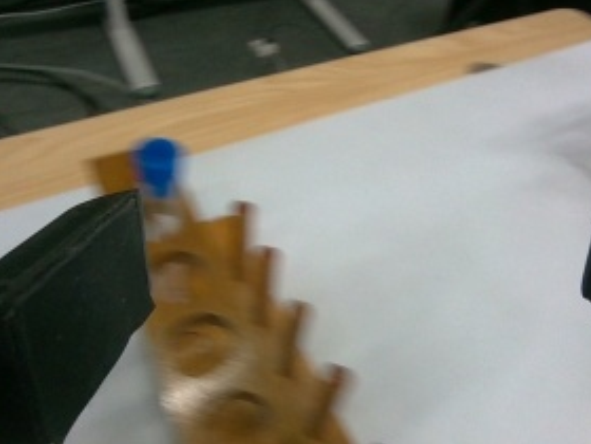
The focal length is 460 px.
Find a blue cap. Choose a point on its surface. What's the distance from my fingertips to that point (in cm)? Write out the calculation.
Where the fingertips would meet: pixel (361, 223), depth ≈ 11.4 cm
Blue cap: pixel (157, 155), depth ≈ 16.4 cm
Forward = object depth - fingertip depth = 16.4 - 11.4 = 5.0 cm
Right of the fingertips ≈ -6.9 cm
Down from the fingertips ≈ -2.1 cm
Straight-line distance = √(forward² + right² + down²) = √(5.0² + (-6.9)² + (-2.1)²) = 8.8 cm
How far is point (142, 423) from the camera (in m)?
0.210
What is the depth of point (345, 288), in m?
0.276
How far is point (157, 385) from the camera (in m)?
0.221
